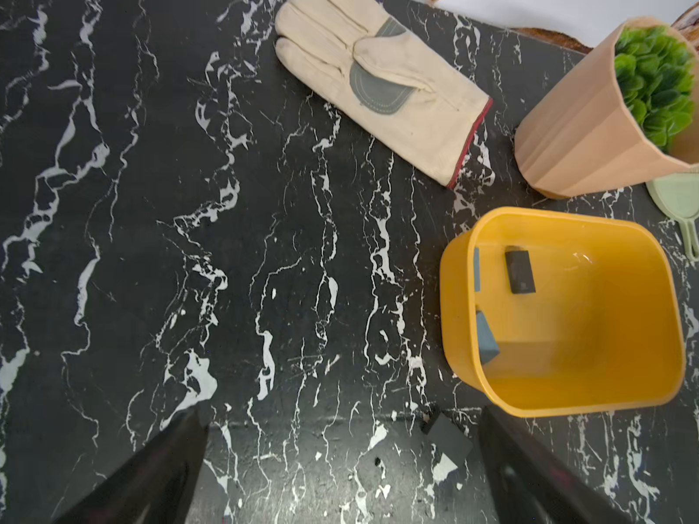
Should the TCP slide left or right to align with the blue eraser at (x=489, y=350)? Right
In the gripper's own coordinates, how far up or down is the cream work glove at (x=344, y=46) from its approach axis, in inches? Up by 5.2 in
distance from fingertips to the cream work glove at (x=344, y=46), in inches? 13.2 in
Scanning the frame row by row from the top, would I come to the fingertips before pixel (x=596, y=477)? Yes
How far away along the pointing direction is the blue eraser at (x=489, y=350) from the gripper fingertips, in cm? 15.8 cm
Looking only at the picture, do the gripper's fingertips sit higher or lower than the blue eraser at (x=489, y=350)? Lower
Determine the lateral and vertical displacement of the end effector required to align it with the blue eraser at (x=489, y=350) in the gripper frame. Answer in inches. Right by 5.7 in, then down by 4.8 in
